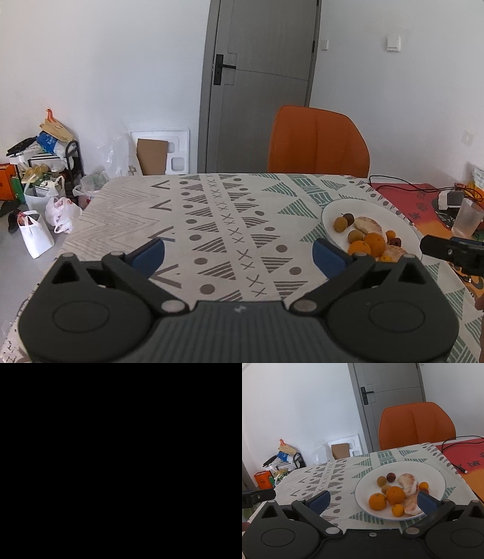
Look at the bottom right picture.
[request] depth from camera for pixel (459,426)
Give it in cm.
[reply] I'd say 92.1 cm.
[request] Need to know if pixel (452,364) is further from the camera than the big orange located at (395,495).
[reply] Yes.
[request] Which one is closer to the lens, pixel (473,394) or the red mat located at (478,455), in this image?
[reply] I'd say the red mat located at (478,455).
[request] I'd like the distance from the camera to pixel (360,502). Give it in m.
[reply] Around 0.277 m.
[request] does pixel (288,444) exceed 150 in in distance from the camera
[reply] No.
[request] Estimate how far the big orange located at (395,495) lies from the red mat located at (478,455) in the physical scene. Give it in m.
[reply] Estimated: 0.368 m.
